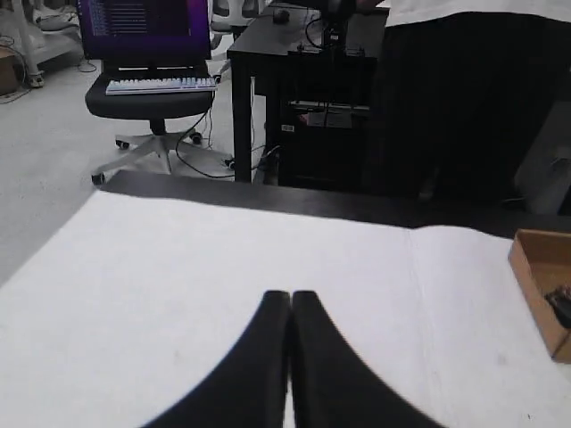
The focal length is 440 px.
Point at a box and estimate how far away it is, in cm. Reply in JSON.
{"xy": [9, 82], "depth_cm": 237.7}
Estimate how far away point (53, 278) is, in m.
0.399
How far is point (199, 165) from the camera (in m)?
1.831
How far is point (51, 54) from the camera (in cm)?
258.7
